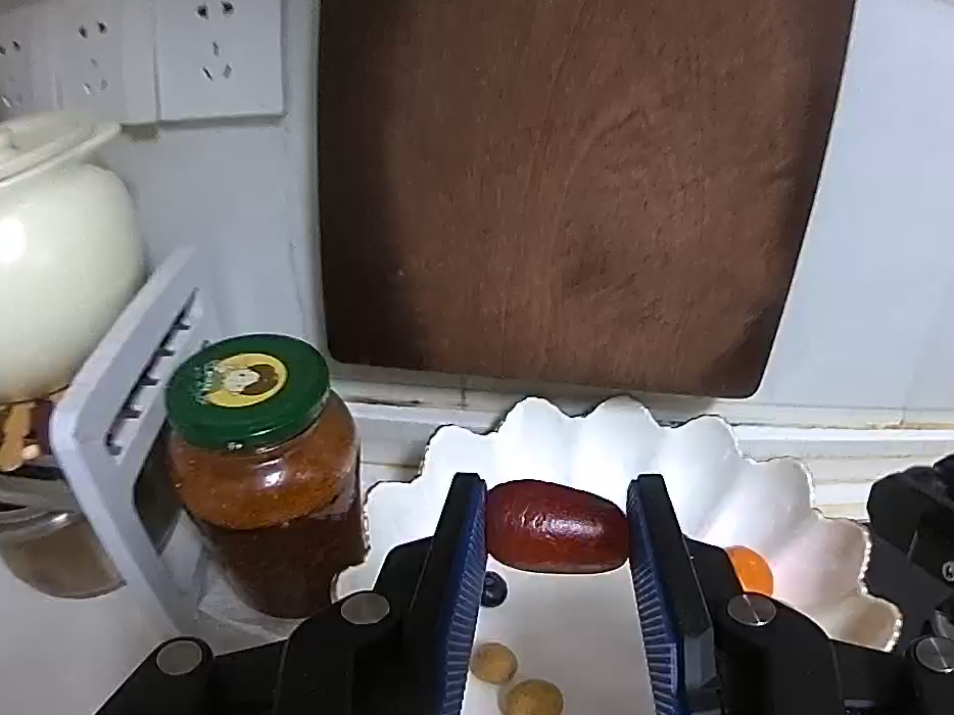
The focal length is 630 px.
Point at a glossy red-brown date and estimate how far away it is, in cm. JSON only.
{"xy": [538, 524], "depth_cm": 11.3}
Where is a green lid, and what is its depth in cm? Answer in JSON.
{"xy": [248, 391], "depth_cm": 26.1}
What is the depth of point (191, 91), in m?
0.298
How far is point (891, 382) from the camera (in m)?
0.423
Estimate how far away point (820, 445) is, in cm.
43.3
